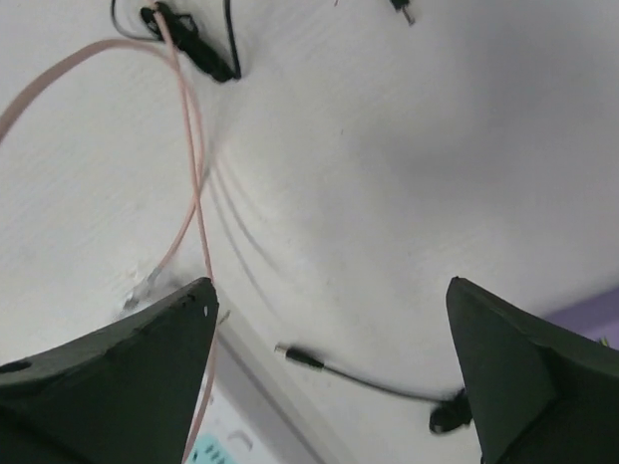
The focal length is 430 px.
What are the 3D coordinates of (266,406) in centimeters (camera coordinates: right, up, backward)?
(-2.9, -11.9, -29.4)

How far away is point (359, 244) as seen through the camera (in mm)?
263

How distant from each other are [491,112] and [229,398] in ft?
0.784

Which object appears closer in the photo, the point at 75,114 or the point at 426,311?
the point at 426,311

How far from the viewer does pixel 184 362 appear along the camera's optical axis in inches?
4.76

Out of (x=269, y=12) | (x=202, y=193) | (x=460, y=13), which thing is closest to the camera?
(x=460, y=13)

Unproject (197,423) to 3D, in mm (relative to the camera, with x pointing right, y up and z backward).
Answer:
(-75, -129, -292)

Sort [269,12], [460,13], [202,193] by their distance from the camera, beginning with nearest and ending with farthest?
[460,13] < [269,12] < [202,193]

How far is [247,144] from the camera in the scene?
0.871 ft

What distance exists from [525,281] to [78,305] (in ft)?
1.053

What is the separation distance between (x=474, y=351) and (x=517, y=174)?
133 mm

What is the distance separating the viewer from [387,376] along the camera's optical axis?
282 millimetres

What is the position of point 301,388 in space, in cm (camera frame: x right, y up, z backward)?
(-0.5, -11.2, -30.8)

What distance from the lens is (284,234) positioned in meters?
0.277

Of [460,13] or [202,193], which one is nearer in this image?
[460,13]

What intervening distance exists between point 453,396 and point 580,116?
0.176m

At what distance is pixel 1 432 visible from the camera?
5.7 cm

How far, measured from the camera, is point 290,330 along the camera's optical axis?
0.296 meters

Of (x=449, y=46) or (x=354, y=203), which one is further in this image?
(x=354, y=203)

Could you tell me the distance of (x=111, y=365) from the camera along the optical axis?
8.2 centimetres

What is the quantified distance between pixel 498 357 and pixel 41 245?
0.343m

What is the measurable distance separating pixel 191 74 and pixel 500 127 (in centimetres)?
17.9

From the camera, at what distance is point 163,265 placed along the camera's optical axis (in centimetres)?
30.9
